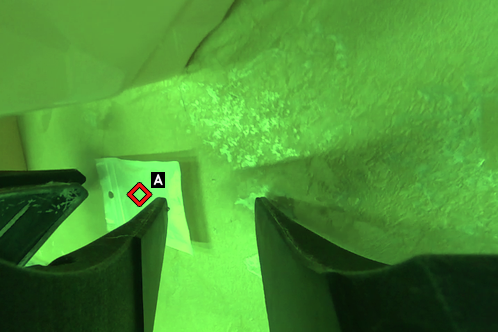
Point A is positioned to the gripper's left.
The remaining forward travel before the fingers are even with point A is 4cm.
